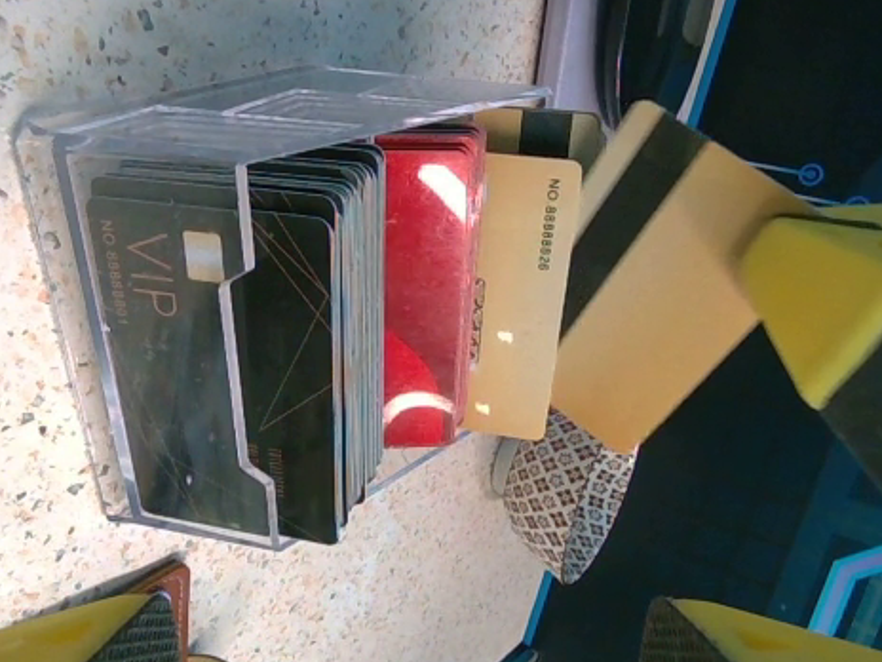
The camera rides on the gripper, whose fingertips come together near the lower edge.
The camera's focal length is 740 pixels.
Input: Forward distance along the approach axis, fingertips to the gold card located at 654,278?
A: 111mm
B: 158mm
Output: A
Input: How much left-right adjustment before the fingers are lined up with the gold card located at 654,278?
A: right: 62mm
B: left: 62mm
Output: A
